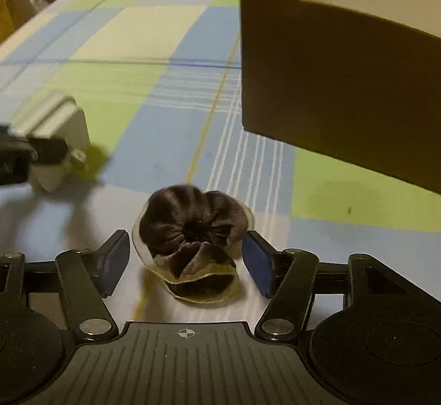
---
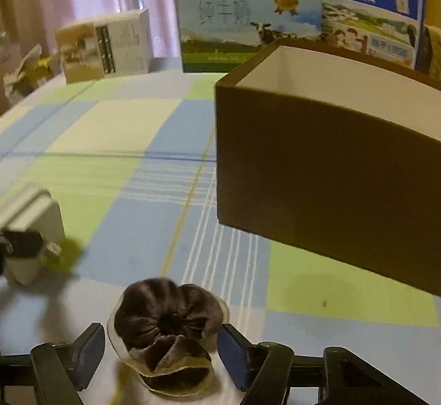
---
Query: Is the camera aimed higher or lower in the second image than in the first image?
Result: Higher
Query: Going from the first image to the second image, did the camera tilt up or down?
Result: Up
